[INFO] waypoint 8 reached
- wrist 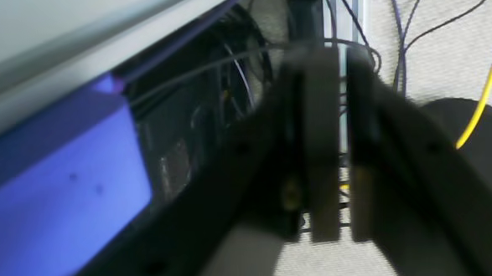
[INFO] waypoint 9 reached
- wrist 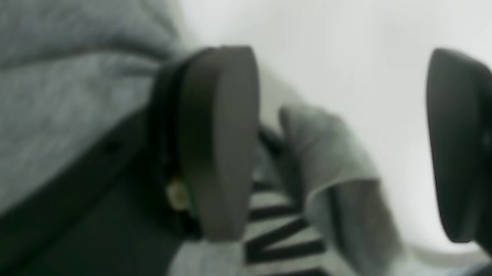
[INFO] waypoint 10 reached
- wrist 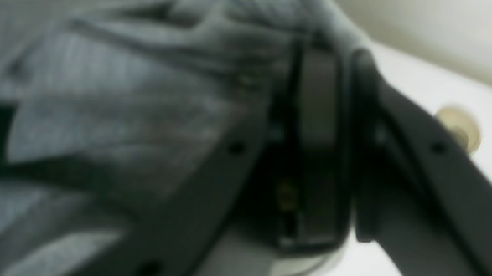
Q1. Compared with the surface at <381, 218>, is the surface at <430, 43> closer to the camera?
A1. no

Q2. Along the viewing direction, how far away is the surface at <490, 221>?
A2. 6.2 centimetres

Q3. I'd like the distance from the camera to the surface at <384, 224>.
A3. 9.7 centimetres

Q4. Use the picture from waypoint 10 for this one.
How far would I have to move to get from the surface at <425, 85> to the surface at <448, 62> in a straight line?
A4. 8.7 centimetres

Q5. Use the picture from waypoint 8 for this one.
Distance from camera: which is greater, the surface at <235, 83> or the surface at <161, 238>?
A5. the surface at <235, 83>

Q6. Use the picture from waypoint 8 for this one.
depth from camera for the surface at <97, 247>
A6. 15.9 centimetres

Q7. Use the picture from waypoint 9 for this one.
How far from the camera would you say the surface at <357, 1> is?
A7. 31.8 centimetres

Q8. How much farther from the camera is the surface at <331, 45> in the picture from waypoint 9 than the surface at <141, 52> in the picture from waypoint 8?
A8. 10.1 centimetres

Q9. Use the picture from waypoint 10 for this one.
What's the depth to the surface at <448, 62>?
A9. 60.5 centimetres

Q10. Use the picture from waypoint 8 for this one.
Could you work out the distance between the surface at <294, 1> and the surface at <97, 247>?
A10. 53.5 centimetres

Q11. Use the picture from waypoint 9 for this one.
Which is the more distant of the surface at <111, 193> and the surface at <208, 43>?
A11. the surface at <208, 43>

